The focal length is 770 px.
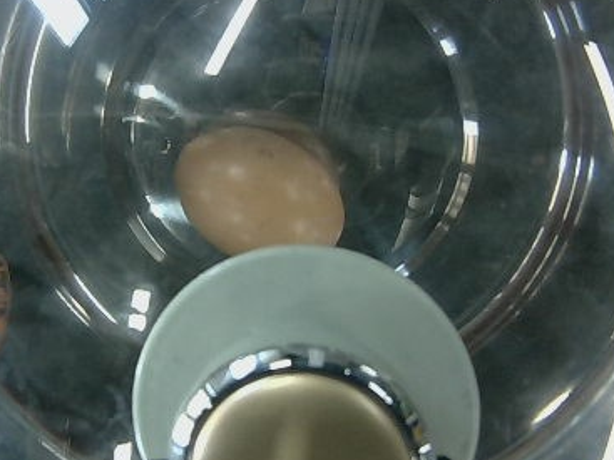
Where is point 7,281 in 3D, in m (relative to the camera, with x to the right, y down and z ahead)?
(-0.094, 0.016, 0.236)

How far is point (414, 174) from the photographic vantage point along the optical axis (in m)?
0.287

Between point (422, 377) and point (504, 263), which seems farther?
point (504, 263)

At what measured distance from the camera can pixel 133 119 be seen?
27.0cm

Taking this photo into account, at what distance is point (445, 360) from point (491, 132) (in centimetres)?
13.5

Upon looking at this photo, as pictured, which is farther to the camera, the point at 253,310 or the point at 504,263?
the point at 504,263

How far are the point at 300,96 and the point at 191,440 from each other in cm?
16.4

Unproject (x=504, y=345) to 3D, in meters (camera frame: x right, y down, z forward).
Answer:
(0.070, 0.041, 0.282)

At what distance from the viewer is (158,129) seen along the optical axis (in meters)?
0.273

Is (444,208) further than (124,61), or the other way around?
(444,208)

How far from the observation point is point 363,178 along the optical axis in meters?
0.287

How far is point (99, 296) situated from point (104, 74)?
0.079 m

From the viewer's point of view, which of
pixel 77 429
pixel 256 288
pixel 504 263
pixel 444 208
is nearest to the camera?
pixel 256 288

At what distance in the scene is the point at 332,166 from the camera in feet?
0.932

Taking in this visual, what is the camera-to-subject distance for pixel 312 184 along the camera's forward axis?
0.847 ft

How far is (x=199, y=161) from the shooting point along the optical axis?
273mm

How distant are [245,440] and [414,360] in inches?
1.58

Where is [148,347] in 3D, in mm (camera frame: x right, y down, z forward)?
(-34, 25, 162)

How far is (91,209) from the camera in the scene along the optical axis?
26.8 centimetres

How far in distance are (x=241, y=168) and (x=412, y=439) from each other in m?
0.140

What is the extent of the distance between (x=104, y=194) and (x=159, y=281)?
0.129 ft

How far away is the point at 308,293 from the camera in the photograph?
0.157m

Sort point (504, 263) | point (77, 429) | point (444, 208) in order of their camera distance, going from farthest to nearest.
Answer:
point (444, 208) > point (504, 263) > point (77, 429)
